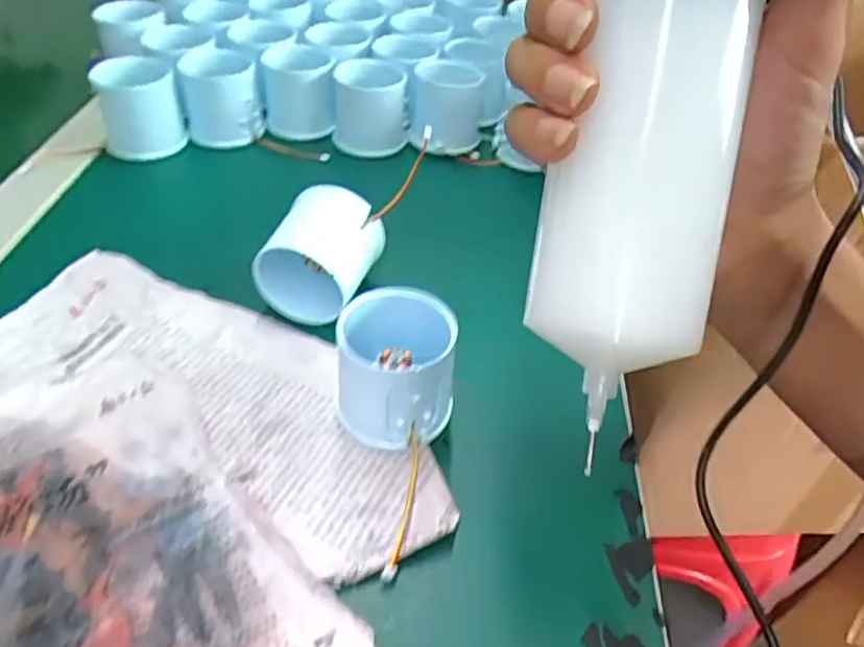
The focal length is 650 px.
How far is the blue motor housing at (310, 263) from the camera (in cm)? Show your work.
Edges: (360, 195), (278, 313)
Actual size ≈ 7.7 cm
Apparent size = √((360 − 278)² + (313 − 195)²) = 144 px
Distance = focal length × actual size ÷ apparent size = 650 × 7.7 ÷ 144 = 34.8 cm
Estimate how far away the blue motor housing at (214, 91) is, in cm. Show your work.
Edges: (215, 46), (216, 149)
Actual size ≈ 7.6 cm
Apparent size = √((216 − 215)² + (149 − 46)²) = 103 px
Distance = focal length × actual size ÷ apparent size = 650 × 7.6 ÷ 103 = 48.0 cm
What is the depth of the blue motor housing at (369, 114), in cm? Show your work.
Edges: (369, 58), (369, 158)
Actual size ≈ 7.4 cm
Apparent size = 158 − 58 = 100 px
Distance = focal length × actual size ÷ apparent size = 650 × 7.4 ÷ 100 = 48.1 cm
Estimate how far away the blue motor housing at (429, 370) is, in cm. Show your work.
Edges: (397, 286), (397, 450)
Actual size ≈ 7.4 cm
Apparent size = 450 − 286 = 164 px
Distance = focal length × actual size ÷ apparent size = 650 × 7.4 ÷ 164 = 29.3 cm
